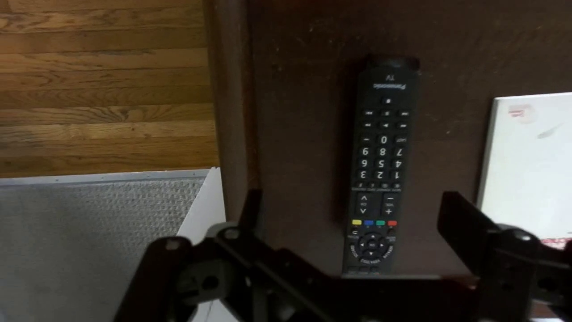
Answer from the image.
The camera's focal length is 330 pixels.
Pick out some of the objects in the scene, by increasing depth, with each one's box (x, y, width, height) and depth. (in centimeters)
1. black remote control: [343, 58, 76, 220]; 26.2 cm
2. white book: [478, 93, 94, 156]; 33.0 cm

